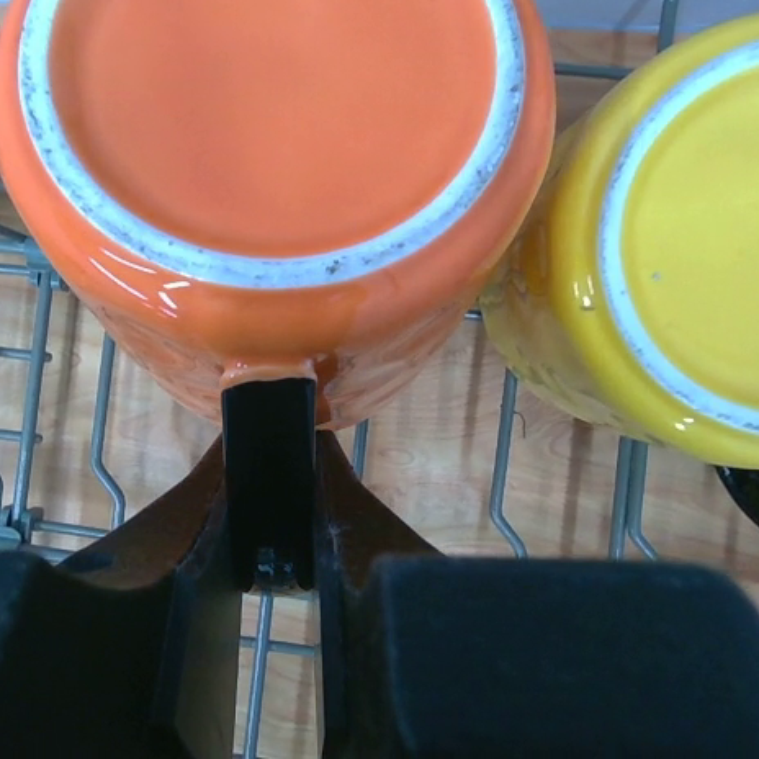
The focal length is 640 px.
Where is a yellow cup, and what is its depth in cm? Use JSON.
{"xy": [661, 300], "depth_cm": 11.1}
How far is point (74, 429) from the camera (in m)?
0.254
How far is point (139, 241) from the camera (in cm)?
7.9
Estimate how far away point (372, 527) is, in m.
0.088
